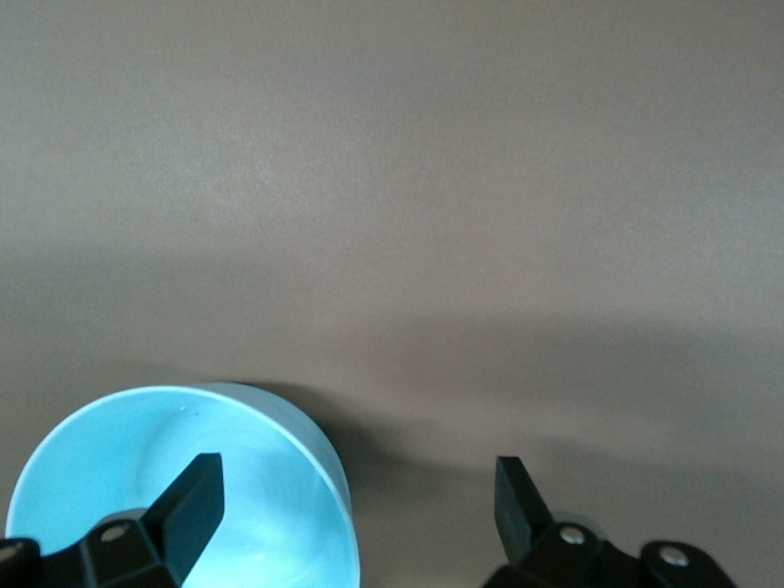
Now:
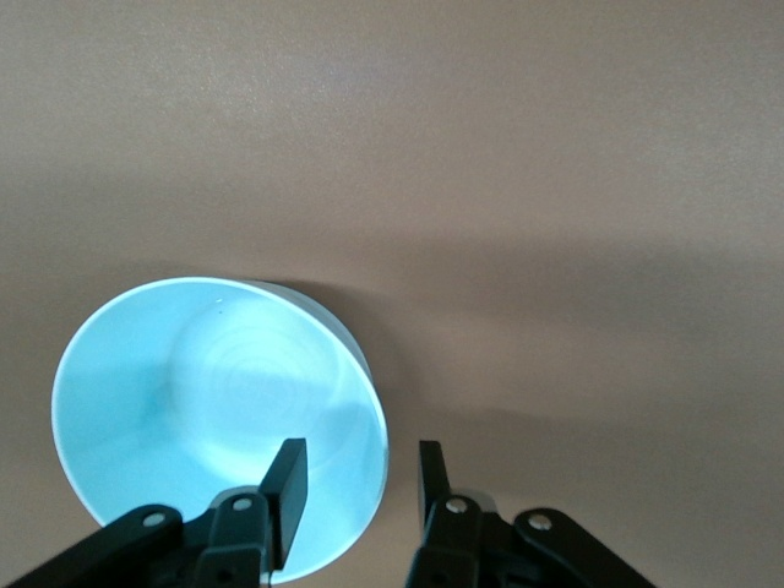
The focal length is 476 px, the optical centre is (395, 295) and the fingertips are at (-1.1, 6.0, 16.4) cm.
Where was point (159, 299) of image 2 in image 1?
[127, 408]
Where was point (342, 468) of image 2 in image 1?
[316, 583]
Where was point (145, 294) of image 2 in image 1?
[111, 404]
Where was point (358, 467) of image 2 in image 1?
[334, 579]
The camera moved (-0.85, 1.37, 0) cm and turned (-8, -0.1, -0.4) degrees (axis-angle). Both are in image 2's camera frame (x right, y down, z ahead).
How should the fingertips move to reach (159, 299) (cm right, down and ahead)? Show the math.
Match in image 1: (127, 408)
Lens distortion: small
Corrected for the turn = (127, 408) rotated by (8, 0.1, 0.4) degrees = (134, 338)
Disparity in y = 338 − 299 = 39 px
Pixels from centre = 338 − 295 = 43 px
Depth = (focal length × move down − pixels from centre × move ahead) ÷ disparity = (476 × 1.37 − 43 × 0) ÷ 39 = (652.12 − 0) ÷ 39 = 652.12 ÷ 39 = 16.7 cm
Right of the camera = (x − centre x) × depth ÷ focal length = (159 − 395) × 16.7 ÷ 476 = -8.3 cm
Down from the camera = (y − centre y) × depth ÷ focal length = (299 − 295) × 16.7 ÷ 476 = 0.1 cm
Offset = (right, down, depth) − fingertips = (-8.3, 0.1, 16.7) − (-1.1, 6.0, 16.4) = (-7.2, -5.9, 0.3) cm
Between the fingers? no
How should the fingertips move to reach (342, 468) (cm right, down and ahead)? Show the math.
Match in image 1: (316, 583)
Lens distortion: small, but the point shifts too little to triangulate reliably
Depth ≈ 19.3 cm
Right of the camera = (x − centre x) × depth ÷ focal length = (342 − 395) × 19.3 ÷ 476 = -2.1 cm
Down from the camera = (y − centre y) × depth ÷ focal length = (468 − 295) × 19.3 ÷ 476 = 7.0 cm
Offset = (right, down, depth) − fingertips = (-2.1, 7.0, 19.3) − (-1.1, 6.0, 16.4) = (-1.0, 1.0, 2.9) cm
Between the fingers? no
